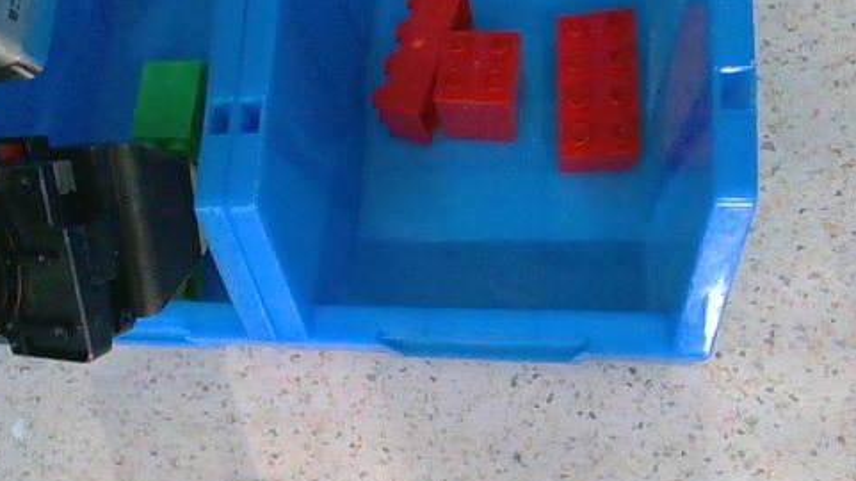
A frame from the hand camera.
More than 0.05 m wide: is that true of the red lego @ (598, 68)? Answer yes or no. No.
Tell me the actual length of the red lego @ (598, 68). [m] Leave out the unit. 0.066
